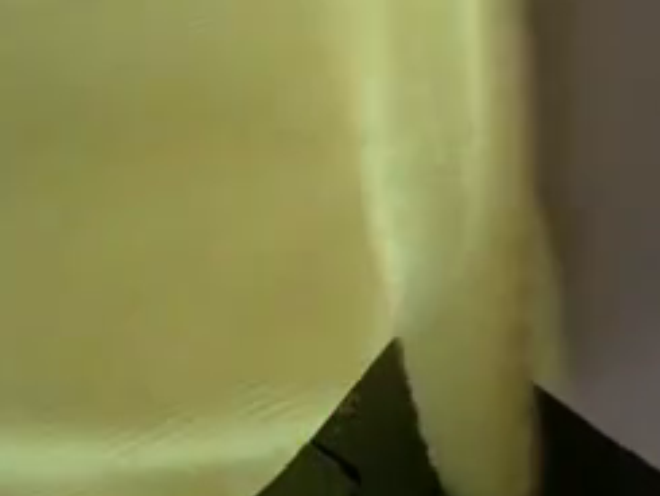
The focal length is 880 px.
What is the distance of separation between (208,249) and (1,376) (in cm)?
4.3

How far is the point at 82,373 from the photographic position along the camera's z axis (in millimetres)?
158

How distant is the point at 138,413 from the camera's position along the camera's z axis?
15.9cm

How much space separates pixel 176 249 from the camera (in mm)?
157

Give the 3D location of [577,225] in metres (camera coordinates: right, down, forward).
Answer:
(0.046, -0.004, 0.161)

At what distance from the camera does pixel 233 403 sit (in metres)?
0.160

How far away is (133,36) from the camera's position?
0.153 metres

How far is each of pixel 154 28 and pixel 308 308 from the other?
0.056m

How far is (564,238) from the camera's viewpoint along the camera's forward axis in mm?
161

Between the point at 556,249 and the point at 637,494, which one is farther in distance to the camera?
the point at 556,249

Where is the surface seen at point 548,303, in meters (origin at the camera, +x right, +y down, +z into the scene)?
(0.041, 0.010, 0.162)

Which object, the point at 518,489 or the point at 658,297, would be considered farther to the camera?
the point at 658,297

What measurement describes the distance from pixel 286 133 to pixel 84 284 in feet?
0.147

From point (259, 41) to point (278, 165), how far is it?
0.022 metres

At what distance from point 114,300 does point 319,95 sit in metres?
0.052

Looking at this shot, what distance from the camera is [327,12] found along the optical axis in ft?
0.507

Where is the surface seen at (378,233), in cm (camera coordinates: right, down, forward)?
(0.9, -0.3, 15.7)

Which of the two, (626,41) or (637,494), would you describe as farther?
(626,41)

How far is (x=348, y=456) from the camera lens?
0.072 m

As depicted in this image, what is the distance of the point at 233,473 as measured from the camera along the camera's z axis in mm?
161

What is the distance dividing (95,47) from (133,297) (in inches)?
1.75
